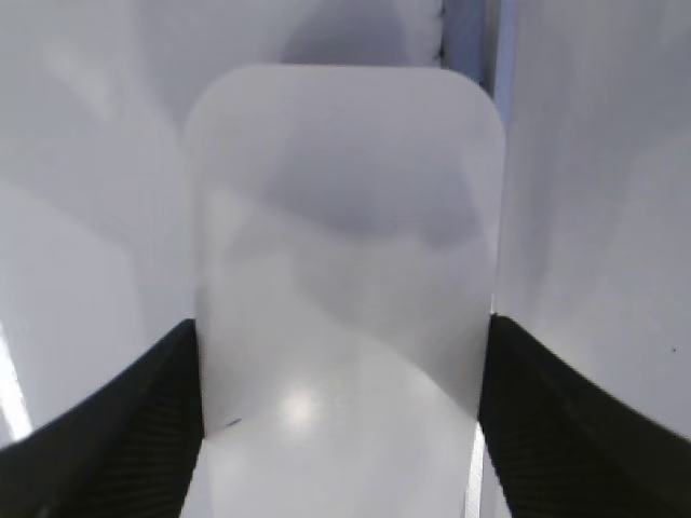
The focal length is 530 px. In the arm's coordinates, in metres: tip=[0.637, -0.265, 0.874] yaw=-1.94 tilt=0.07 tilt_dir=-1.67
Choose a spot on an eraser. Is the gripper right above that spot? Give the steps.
Eraser: pixel (343, 248)
Spot straight below the gripper: (342, 350)
Gap right in the picture ~ 0.000 m
Gap up in the picture ~ 0.027 m
Picture right, in the arm's axes = (cos(yaw), sin(yaw)) = (cos(-1.94), sin(-1.94)) = (-0.361, -0.933)
Picture up, in the arm's axes = (-sin(yaw), cos(yaw)) = (0.933, -0.361)
Move = gap right * picture right + gap up * picture up = 0.000 * (-0.361, -0.933) + 0.027 * (0.933, -0.361) = (0.025, -0.010) m
Goal = tip + move = (0.637, -0.265) + (0.025, -0.010) = (0.662, -0.275) m
Distance to move = sqrt(0.025**2 + (-0.010)**2) = 0.027 m
Lined up (within 0.02 m)? 0.027 >= 0.02, so no
